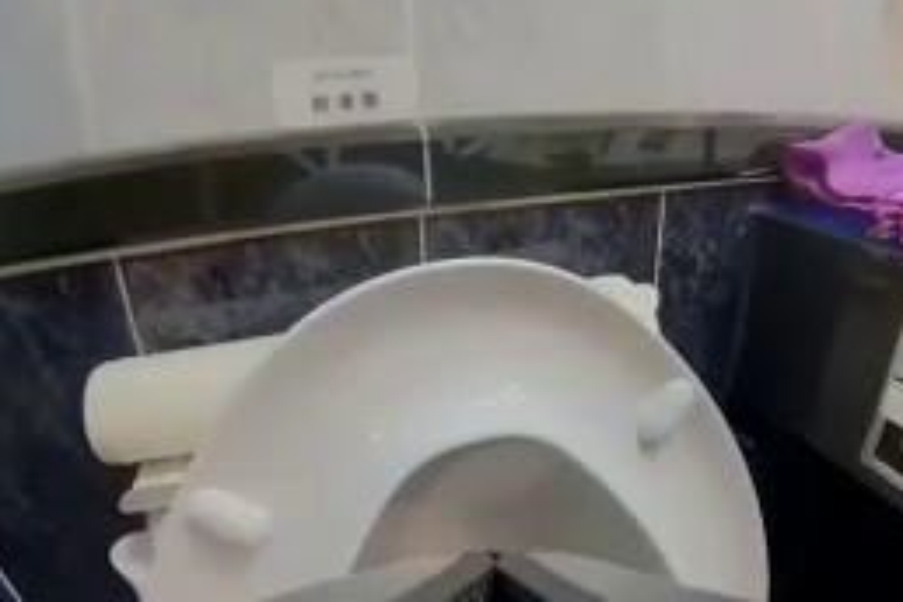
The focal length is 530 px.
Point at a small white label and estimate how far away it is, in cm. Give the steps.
Pixel: (341, 89)
Edges: (271, 96), (414, 87)
Span in the image = sqrt((414 - 271)^2 + (96 - 87)^2) = 143 px
Physical span: about 10.2 cm
Depth = focal length * physical span / span in the image = 530 * 10.2 / 143 = 37.8 cm
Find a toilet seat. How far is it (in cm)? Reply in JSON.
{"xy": [393, 362], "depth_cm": 21.8}
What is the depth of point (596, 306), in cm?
23.8
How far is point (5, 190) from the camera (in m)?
0.293
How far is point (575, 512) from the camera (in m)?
0.234
